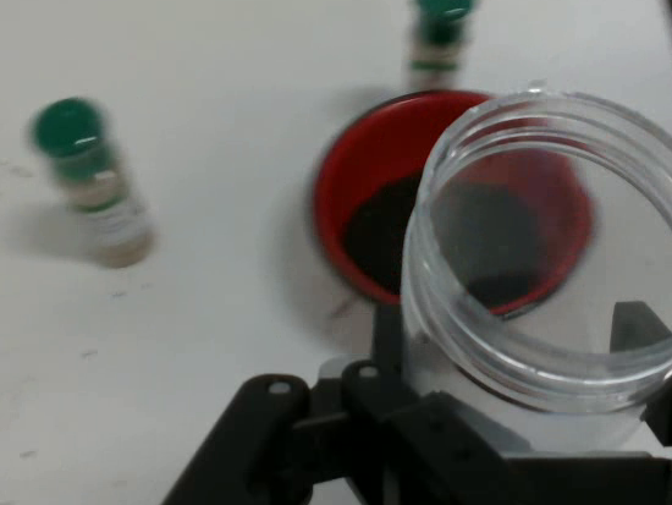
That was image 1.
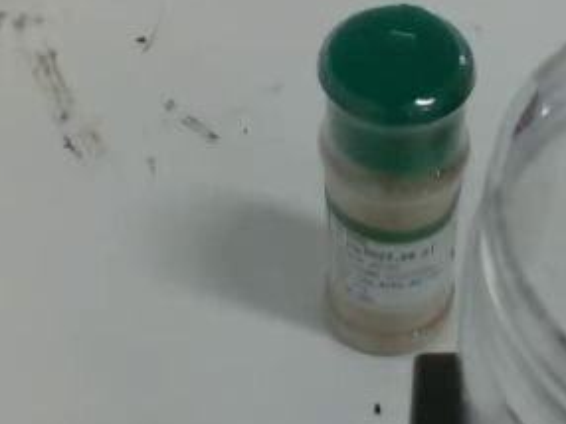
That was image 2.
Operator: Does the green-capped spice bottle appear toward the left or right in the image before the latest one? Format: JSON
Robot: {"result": "left"}
